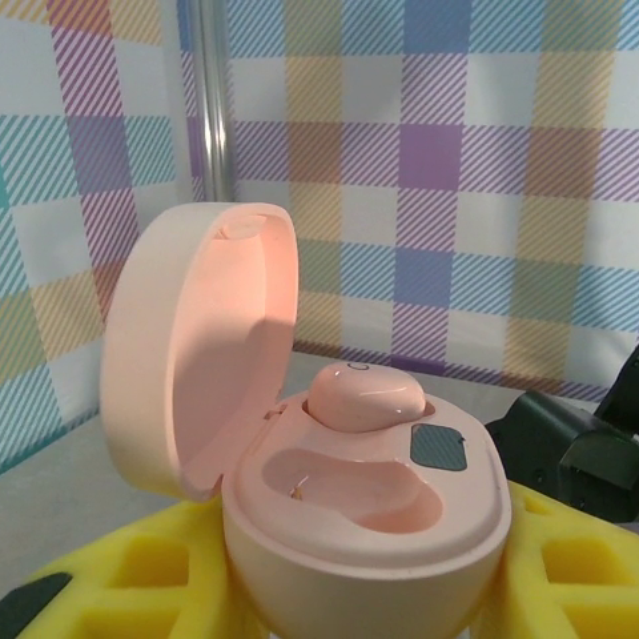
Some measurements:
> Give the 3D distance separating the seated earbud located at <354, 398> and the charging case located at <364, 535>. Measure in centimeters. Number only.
3.1
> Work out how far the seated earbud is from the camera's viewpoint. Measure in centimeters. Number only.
8.6
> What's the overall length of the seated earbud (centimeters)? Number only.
2.0
